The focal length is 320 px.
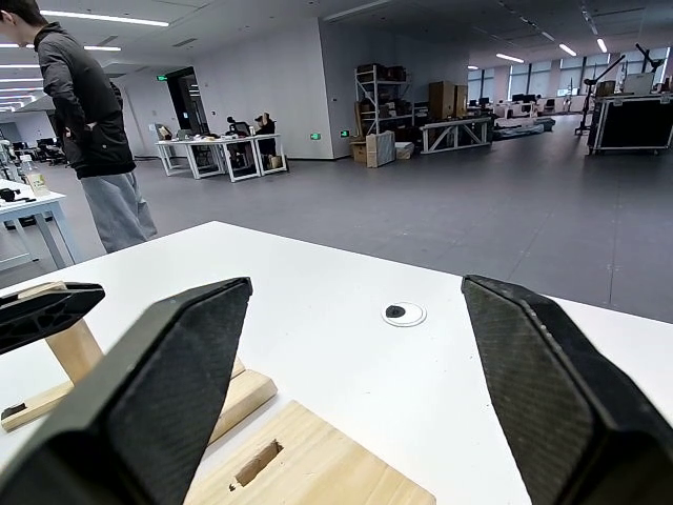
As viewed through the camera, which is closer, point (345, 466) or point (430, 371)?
point (345, 466)

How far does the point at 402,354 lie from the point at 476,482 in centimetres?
14.3

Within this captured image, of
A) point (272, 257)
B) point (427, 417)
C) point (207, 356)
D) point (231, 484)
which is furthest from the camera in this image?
point (272, 257)

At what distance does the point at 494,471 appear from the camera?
0.774ft

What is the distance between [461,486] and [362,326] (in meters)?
0.209

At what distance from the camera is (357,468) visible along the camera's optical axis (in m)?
0.221

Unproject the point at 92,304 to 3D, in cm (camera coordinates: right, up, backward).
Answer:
(-18.4, -2.6, -22.9)

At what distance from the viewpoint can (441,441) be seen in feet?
0.857

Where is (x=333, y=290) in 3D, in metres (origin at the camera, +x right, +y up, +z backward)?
(-0.023, -0.036, -0.501)

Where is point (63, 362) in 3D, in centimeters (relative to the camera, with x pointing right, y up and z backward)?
(-21.4, -7.1, -23.9)

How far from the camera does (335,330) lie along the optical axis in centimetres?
40.8

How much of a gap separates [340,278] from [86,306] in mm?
354

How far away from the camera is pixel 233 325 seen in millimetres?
90

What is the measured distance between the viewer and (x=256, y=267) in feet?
1.999

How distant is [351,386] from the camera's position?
0.324m

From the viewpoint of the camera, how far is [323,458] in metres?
0.230

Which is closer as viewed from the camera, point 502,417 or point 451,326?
point 502,417

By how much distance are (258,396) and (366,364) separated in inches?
4.58

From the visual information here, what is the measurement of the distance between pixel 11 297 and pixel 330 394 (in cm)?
25.6

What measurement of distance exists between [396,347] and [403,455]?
0.417 ft

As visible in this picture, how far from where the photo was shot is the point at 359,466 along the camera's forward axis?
0.222 metres

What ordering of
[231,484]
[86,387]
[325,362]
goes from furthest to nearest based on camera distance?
[325,362], [231,484], [86,387]
